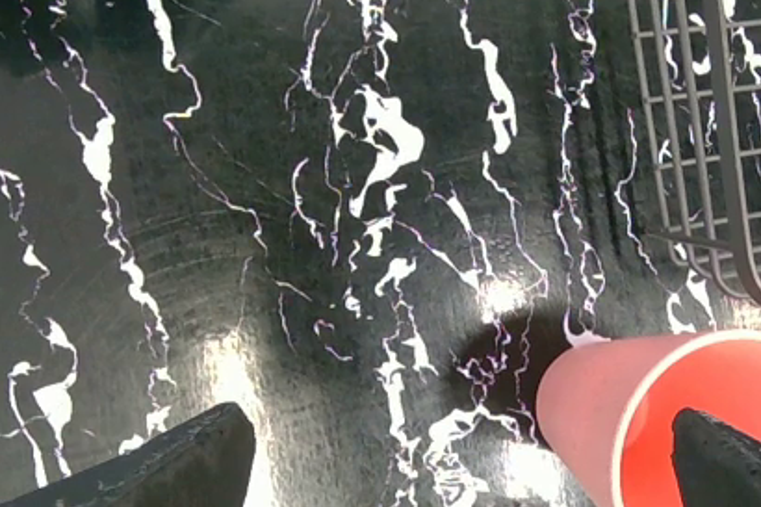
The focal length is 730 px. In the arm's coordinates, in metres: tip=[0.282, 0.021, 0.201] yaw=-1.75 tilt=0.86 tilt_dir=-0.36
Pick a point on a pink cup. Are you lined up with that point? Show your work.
Pink cup: pixel (613, 396)
Spot straight below the gripper: (386, 359)
Offset right in the picture ≈ 0.067 m
Offset up in the picture ≈ -0.006 m
Picture right, in the arm's axes = (cos(yaw), sin(yaw)) = (cos(-1.75), sin(-1.75)) = (-0.178, -0.984)
Picture up, in the arm's axes = (-sin(yaw), cos(yaw)) = (0.984, -0.178)
Move = offset right × picture right + offset up × picture up = 0.067 × (-0.178, -0.984) + (-0.006) × (0.984, -0.178) = (-0.018, -0.065) m
Target = tip + move = (0.282, 0.021) + (-0.018, -0.065) = (0.264, -0.044) m
Length of the move = √((-0.018)² + (-0.065)²) = 0.067 m
Lined up (within 0.02 m)? 0.067 ≥ 0.02, so no
